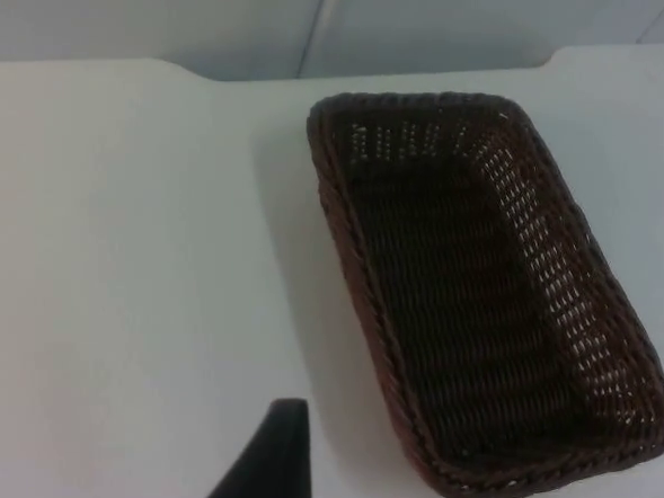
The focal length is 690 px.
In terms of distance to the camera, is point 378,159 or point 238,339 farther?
point 378,159

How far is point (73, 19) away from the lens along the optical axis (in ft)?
1.752

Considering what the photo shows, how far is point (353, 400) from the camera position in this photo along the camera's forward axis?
1.540 ft

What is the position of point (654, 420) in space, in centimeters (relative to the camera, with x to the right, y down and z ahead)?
(21.3, 11.4, 46.1)

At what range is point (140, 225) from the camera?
498mm

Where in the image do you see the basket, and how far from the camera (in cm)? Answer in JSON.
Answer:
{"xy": [353, 255], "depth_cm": 44.8}

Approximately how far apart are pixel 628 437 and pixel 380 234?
0.223 meters

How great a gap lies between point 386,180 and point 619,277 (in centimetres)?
22.2

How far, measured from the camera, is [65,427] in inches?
16.14

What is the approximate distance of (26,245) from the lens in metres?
0.466

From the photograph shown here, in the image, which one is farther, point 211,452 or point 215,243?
point 215,243

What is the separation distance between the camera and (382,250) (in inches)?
20.95

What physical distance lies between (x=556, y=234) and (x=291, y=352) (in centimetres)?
22.1

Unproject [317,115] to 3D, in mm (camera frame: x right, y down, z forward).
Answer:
(-11, -97, 505)

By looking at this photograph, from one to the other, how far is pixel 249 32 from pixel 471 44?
9.57 inches

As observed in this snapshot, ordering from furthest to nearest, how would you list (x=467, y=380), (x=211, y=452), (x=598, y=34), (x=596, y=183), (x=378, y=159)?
(x=598, y=34), (x=596, y=183), (x=378, y=159), (x=467, y=380), (x=211, y=452)

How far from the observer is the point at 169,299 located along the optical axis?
0.473 meters

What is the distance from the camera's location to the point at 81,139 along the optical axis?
52.4 cm
